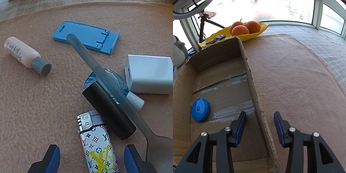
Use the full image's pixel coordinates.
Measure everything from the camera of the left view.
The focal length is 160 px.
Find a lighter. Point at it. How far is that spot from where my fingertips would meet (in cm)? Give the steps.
Where the fingertips would meet: at (92, 148), depth ≈ 13.1 cm
Lighter: at (102, 163), depth ≈ 11.5 cm
Ahead = object depth - fingertip depth = 11.5 - 13.1 = -1.6 cm
Right of the fingertips ≈ 0.8 cm
Down from the fingertips ≈ 0.8 cm
Total distance = sqrt(ahead^2 + right^2 + down^2) = sqrt((-1.6)^2 + 0.8^2 + 0.8^2) = 2.0 cm
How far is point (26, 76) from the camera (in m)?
0.157
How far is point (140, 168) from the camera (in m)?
0.084
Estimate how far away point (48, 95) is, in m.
0.148
